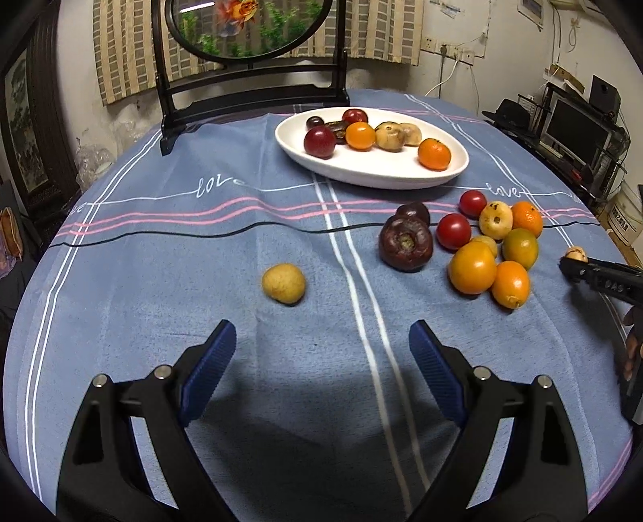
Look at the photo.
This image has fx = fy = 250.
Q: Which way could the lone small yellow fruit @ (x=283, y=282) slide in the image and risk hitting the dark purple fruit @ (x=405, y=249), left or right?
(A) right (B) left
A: A
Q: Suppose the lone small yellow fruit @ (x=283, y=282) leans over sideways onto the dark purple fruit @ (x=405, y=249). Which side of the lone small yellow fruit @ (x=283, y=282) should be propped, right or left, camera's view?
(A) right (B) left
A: A
